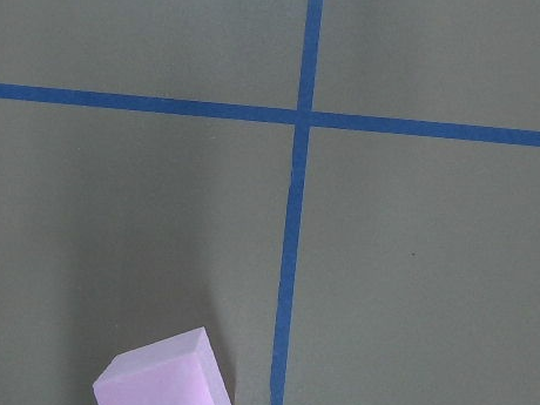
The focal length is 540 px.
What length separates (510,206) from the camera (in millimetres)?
370

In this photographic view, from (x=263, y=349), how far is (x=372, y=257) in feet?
0.313

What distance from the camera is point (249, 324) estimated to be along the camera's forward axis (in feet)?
1.199

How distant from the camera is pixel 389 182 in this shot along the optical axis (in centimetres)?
36.8

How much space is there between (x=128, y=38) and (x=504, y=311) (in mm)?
311

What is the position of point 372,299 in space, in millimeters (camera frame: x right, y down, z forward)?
(68, 65, 368)

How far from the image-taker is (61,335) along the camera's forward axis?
0.361m

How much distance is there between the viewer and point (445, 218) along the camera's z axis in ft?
1.211

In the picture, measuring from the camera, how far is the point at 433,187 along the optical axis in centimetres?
36.9

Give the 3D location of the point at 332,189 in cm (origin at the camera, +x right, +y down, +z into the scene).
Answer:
(4.2, -0.9, 36.6)

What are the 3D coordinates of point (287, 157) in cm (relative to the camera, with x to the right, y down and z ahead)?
(1.1, -3.0, 36.5)

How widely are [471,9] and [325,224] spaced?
0.172m

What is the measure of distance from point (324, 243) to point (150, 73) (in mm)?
164

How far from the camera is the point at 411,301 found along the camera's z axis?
14.52 inches

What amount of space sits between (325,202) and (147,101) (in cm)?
13.9

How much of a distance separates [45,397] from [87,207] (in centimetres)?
13.3

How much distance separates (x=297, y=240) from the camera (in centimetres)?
36.6

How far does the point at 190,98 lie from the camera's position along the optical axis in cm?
36.3
